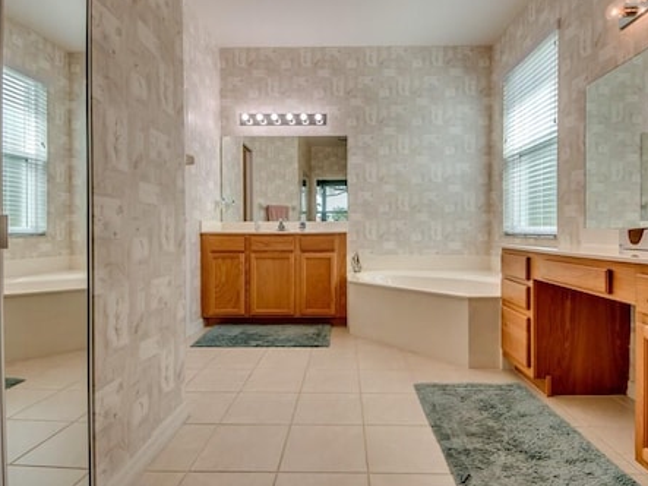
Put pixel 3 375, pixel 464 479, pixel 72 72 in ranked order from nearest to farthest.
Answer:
pixel 3 375
pixel 72 72
pixel 464 479

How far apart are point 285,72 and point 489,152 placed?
224cm

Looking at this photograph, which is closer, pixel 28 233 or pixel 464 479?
pixel 28 233

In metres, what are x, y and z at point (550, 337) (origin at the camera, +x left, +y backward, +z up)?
(-1.23, -2.28, -0.51)

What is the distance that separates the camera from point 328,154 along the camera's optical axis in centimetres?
433

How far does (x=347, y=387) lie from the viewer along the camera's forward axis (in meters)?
2.46

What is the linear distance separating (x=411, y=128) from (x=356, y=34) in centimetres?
105

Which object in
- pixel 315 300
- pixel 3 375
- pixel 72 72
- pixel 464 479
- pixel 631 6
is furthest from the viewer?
pixel 315 300

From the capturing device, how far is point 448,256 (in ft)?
14.0

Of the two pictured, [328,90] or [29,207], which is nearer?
[29,207]

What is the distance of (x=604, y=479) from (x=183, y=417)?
1.73 meters

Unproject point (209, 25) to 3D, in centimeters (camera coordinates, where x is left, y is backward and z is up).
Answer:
(103, -380, 198)

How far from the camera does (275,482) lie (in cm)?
156

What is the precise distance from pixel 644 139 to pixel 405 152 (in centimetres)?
235

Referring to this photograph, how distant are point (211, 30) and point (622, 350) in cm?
403

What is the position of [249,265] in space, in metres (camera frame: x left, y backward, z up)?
(0.69, -3.96, -0.20)

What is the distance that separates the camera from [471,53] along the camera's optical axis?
4.17 m

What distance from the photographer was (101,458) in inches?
54.9

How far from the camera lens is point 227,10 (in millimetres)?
3520

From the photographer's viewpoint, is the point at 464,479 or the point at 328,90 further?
the point at 328,90

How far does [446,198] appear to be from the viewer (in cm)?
426

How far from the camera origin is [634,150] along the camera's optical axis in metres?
2.17

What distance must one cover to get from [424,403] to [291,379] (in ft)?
2.64
